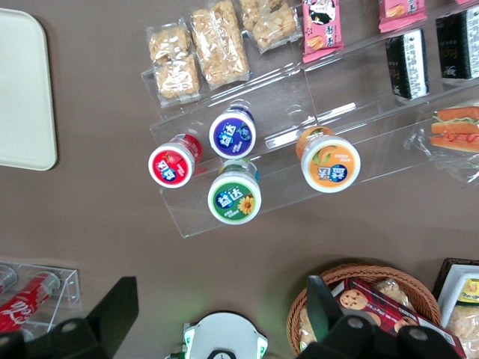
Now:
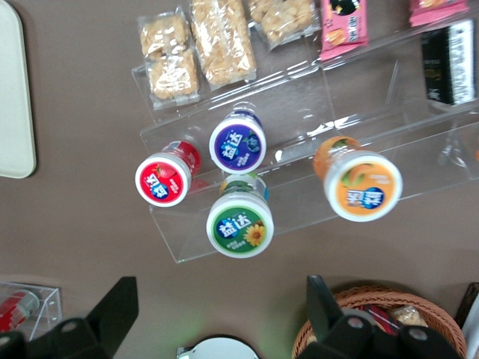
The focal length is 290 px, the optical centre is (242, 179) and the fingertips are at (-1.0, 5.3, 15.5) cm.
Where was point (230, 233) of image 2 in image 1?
[227, 204]
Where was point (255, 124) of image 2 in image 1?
[247, 117]
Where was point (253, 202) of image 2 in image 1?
[245, 178]
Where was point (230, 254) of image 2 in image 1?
[226, 221]
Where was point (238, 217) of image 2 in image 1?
[233, 190]
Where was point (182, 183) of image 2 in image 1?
[188, 167]
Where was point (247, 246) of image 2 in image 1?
[240, 214]
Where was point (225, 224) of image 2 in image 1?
[222, 196]
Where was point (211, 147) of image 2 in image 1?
[210, 137]
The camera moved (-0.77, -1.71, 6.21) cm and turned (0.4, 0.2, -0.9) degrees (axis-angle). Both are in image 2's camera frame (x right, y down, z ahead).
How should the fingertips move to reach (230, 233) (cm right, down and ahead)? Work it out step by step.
Match in image 1: (227, 204)
Lens distortion: small
Corrected for the turn = (227, 204) rotated by (-0.4, -0.2, 0.9) degrees = (226, 206)
Parallax in y = 206 - 233 = -27 px
Pixels from centre = 206 - 179 = 27 px
Depth = (focal length × move down - pixels from centre × move ahead) / parallax = (290 × (-1.71) - 27 × 6.21) / (-27) = (-495.9 - 167.67) / (-27) = -663.57 / (-27) = 24.6 cm
Right of the camera = (x - centre x) × depth / focal length = (230 - 242) × 24.6 / 290 = -1.0 cm
Down from the camera = (y - centre y) × depth / focal length = (233 - 179) × 24.6 / 290 = 4.6 cm
From the fingertips = (right, down, depth) - fingertips = (-1.0, 4.6, 24.6) - (-1.0, 5.3, 15.5) = (0.0, -0.7, 9.1) cm
Between the fingers? no
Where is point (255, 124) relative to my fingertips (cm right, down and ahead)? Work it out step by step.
Match in image 1: (247, 117)
Lens distortion: small
Corrected for the turn = (247, 117) rotated by (-0.4, -0.2, 0.9) degrees = (247, 119)
Parallax in x = 247 - 255 = -8 px, too small to triangulate
Depth ≈ 27.6 cm
Right of the camera = (x - centre x) × depth / focal length = (255 - 242) × 27.6 / 290 = 1.2 cm
Down from the camera = (y - centre y) × depth / focal length = (124 - 179) × 27.6 / 290 = -5.2 cm
From the fingertips = (right, down, depth) - fingertips = (1.2, -5.2, 27.6) - (-1.0, 5.3, 15.5) = (2.2, -10.5, 12.1) cm
Between the fingers? no
